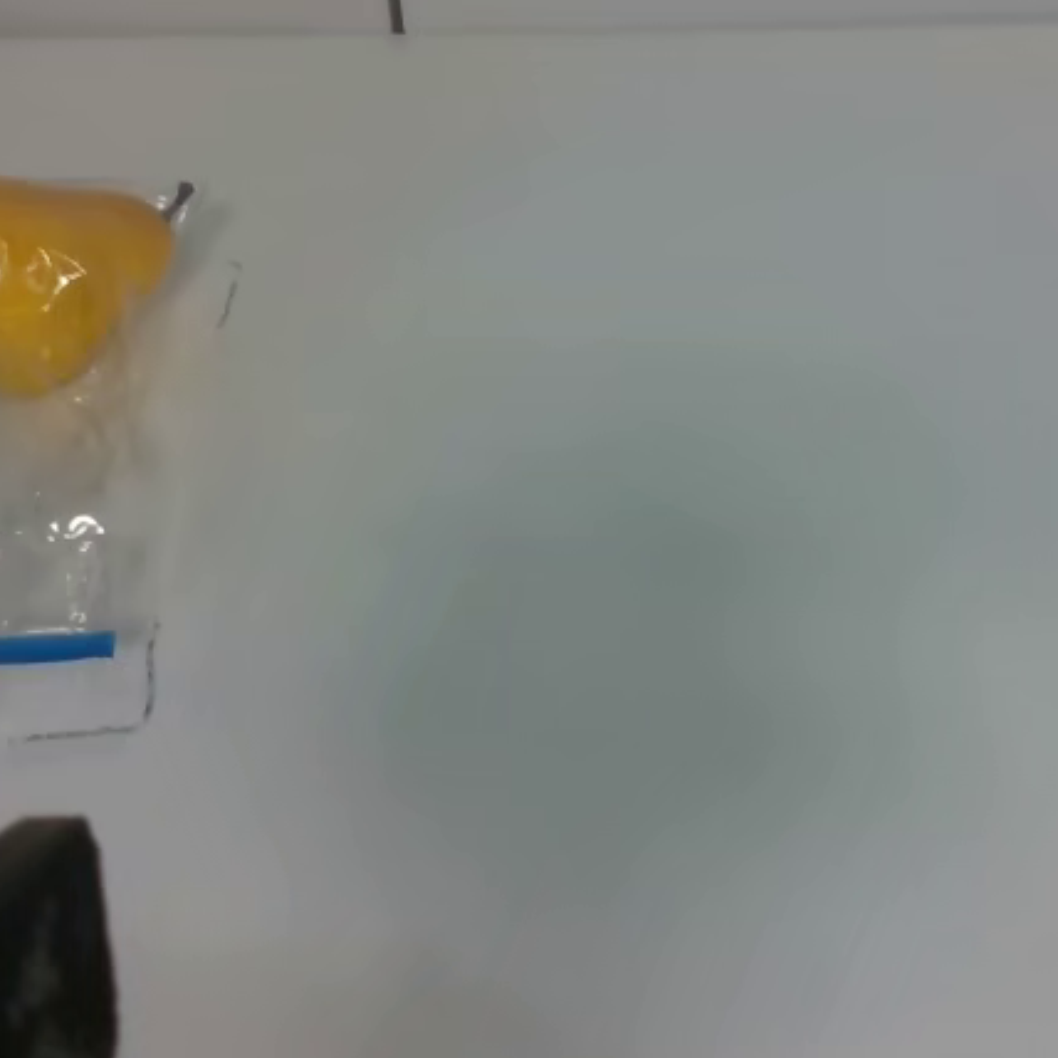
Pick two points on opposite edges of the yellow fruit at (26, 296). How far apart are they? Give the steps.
Physical size ≈ 7.7 cm
Opposite edges: (14, 395), (40, 184)
Size in pixels = √((40 − 14)² + (395 − 184)²) = 213 px
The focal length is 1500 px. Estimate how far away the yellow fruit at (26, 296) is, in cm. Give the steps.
Depth = focal length × physical size ÷ size in pixels = 1500 × 7.7 ÷ 213 = 54.2 cm
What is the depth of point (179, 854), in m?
0.417
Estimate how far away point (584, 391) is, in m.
0.532
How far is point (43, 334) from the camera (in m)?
0.524
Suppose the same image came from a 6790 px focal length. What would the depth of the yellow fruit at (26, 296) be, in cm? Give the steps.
Depth = focal length × physical size ÷ size in pixels = 6790 × 7.7 ÷ 213 = 245.5 cm
